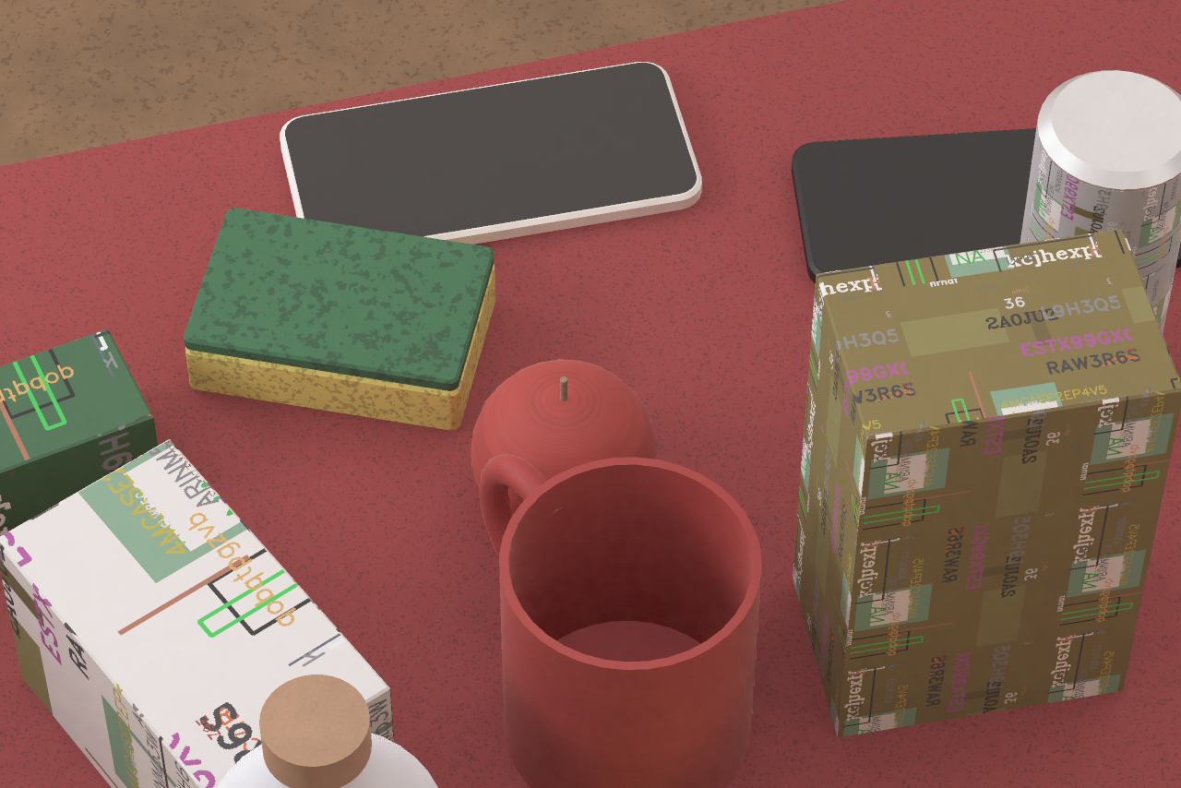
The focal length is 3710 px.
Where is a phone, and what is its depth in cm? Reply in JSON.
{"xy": [498, 157], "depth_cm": 136.8}
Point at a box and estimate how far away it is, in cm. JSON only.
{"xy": [980, 479], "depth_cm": 112.0}
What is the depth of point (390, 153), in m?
1.369
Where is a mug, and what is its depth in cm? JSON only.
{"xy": [624, 599], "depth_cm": 123.3}
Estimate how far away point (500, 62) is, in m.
2.716
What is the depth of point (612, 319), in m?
1.330
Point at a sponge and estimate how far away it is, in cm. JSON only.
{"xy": [341, 318], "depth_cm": 129.2}
